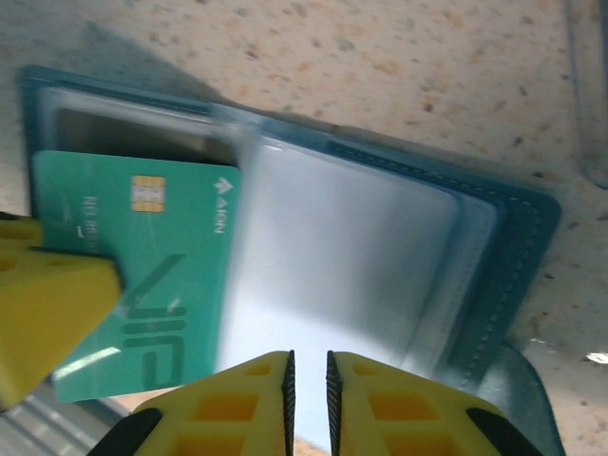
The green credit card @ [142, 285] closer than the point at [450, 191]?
No.
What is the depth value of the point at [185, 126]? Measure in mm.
112 millimeters.
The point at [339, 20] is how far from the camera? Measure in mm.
96 millimeters.
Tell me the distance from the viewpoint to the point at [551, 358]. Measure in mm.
95 millimeters.
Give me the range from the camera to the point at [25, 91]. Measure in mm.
108 millimeters.
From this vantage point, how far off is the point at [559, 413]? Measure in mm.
98 millimeters.
